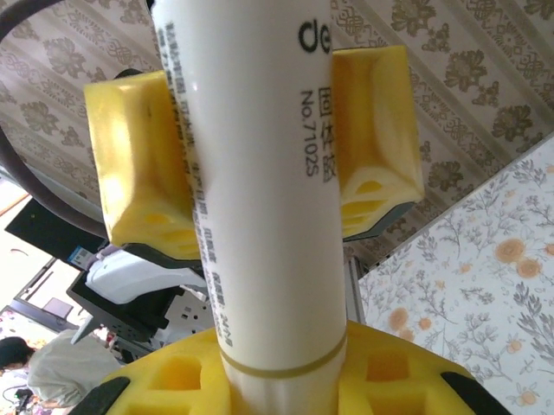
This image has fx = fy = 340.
Compared with the glue stick @ (260, 174), is the spot at (421, 344) farther from the camera? (Y/N)
Y.
What's the spatial distance between the glue stick @ (260, 174) and the spot at (525, 136)? Measure in inches.
28.9 inches.
From the spot at (421, 344), how far is the spot at (228, 372)? Measure in inches.
20.8 inches.
farther from camera: the spot at (506, 245) than the spot at (228, 372)? (Y/N)
Y.
how far apart the spot at (390, 272) and the spot at (86, 52)
Measure in inches.
26.9 inches.
Along the viewing direction, how far away is the spot at (92, 167)? Measure in inches.
27.6 inches.
